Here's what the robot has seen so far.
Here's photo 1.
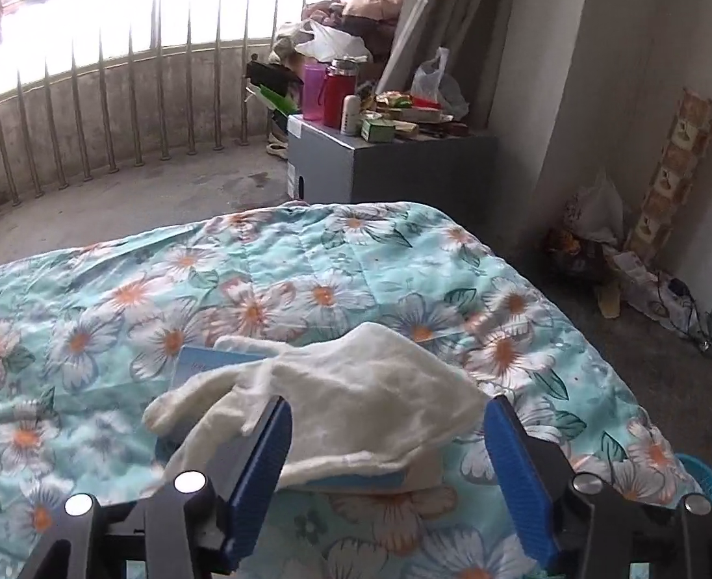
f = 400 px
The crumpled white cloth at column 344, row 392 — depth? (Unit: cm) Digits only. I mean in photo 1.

19.4

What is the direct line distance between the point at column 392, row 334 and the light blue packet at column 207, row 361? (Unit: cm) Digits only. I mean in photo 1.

10.7

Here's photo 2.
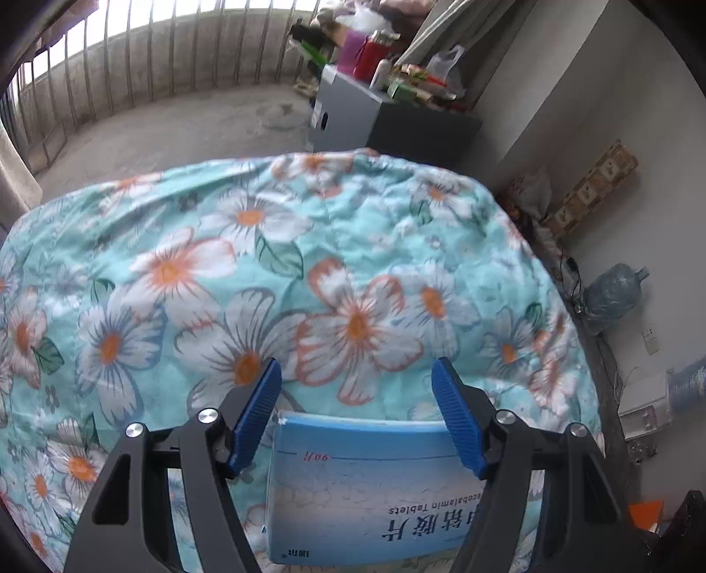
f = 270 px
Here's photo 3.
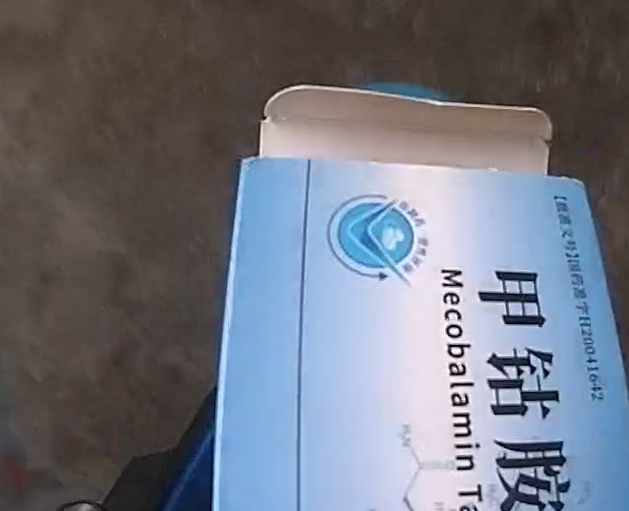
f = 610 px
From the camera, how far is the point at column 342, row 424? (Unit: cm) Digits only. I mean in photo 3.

9.1

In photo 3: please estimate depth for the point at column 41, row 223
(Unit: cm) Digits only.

56.0

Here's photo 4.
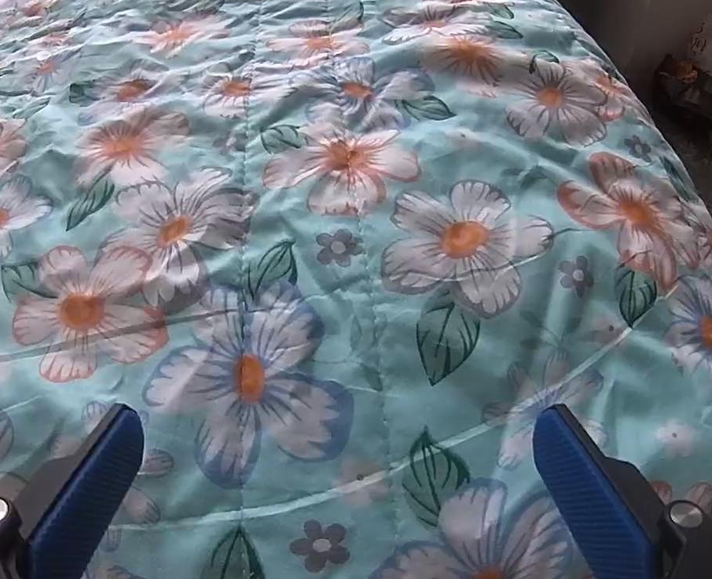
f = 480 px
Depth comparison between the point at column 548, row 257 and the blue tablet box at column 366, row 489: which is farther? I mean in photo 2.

point at column 548, row 257

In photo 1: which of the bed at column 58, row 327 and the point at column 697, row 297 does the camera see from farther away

point at column 697, row 297

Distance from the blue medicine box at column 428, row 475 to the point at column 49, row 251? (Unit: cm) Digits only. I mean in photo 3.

55.0

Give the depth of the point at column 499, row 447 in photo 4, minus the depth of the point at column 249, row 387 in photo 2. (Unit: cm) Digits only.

6.8

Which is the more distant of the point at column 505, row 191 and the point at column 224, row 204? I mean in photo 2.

point at column 505, row 191

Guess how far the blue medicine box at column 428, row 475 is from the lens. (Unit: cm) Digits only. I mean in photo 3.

8.6

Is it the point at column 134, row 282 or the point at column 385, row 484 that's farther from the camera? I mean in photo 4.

point at column 134, row 282

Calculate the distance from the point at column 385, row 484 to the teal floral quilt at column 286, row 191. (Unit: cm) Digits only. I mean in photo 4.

13.0

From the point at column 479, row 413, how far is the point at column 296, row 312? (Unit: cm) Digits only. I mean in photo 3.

3.4

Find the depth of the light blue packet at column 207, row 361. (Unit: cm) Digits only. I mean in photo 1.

21.4

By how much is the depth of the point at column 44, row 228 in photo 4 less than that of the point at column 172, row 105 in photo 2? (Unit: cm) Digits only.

84.4

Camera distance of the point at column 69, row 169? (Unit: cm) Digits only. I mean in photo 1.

161.5

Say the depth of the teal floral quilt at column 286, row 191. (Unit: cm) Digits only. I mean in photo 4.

21.1

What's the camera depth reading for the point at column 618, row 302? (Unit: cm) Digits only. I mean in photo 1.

113.9

